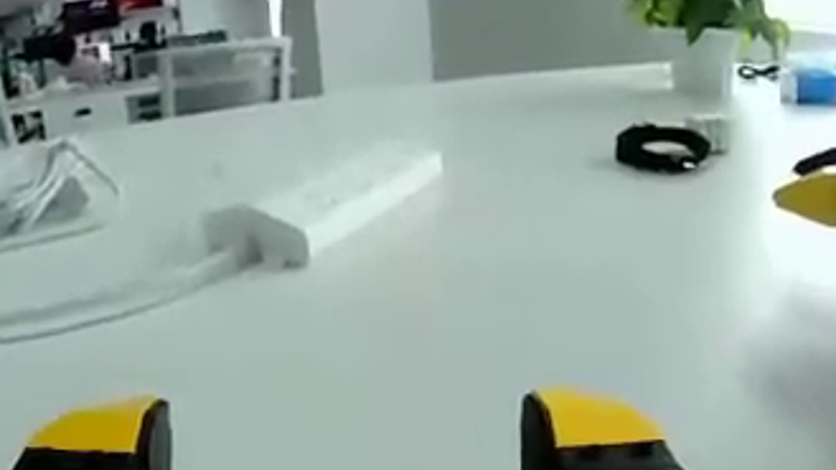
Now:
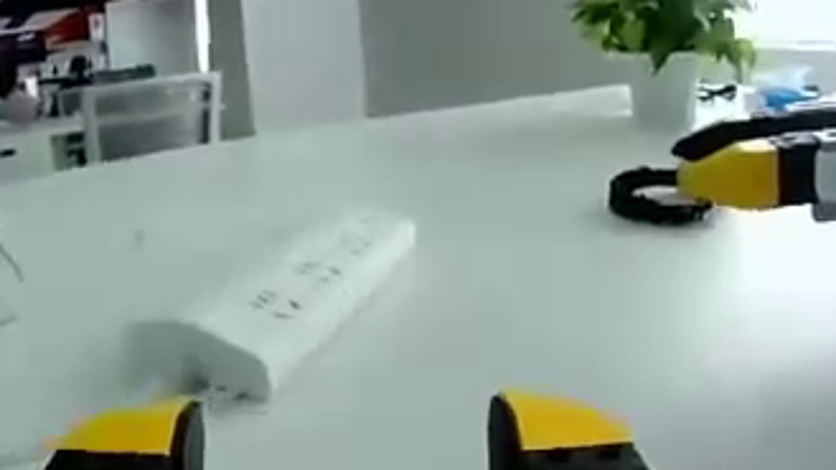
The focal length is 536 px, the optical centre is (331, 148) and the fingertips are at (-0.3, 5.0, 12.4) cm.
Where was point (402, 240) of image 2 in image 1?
[431, 166]
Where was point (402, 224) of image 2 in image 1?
[432, 154]
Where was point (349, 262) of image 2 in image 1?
[385, 171]
